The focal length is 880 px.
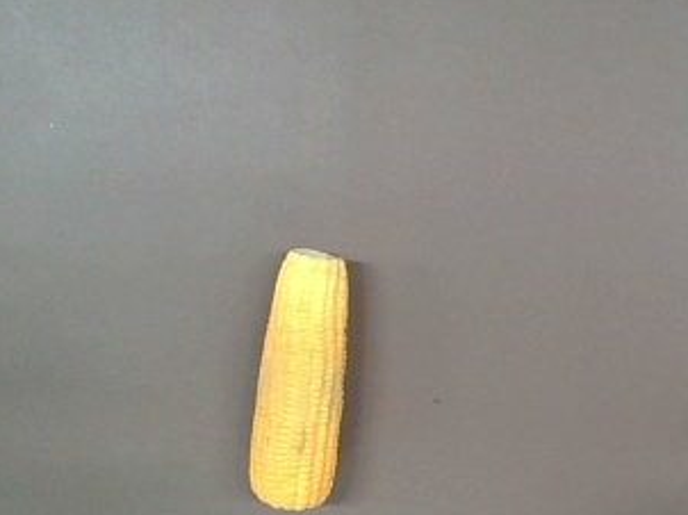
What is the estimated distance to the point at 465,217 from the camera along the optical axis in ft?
1.754

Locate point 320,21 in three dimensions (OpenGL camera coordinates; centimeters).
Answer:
(-1.2, 13.9, -54.1)

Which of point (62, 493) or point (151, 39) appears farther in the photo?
point (62, 493)

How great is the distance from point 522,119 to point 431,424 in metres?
0.196

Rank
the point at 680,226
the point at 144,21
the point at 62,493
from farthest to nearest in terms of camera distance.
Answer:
1. the point at 62,493
2. the point at 144,21
3. the point at 680,226

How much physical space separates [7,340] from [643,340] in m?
0.399

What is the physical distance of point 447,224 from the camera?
0.537 meters

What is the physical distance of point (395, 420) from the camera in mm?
553

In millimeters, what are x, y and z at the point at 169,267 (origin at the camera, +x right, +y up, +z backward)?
(-105, -7, -571)

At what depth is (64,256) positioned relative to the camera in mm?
583

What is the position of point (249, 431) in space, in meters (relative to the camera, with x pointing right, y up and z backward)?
(-0.058, -0.111, -0.571)

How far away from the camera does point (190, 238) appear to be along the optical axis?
0.567 m

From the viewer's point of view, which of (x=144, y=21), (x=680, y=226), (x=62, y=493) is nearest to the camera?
(x=680, y=226)

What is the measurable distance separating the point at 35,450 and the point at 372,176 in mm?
281

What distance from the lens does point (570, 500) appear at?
0.536 metres

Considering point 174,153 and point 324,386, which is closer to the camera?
point 324,386

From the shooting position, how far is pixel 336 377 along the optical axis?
521 millimetres

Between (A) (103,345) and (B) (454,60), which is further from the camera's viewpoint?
(A) (103,345)

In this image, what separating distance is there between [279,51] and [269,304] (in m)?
0.152

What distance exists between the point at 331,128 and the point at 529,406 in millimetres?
209

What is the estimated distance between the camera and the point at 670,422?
1.709ft

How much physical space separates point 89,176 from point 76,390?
0.135 meters

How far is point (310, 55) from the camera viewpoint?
21.41 inches
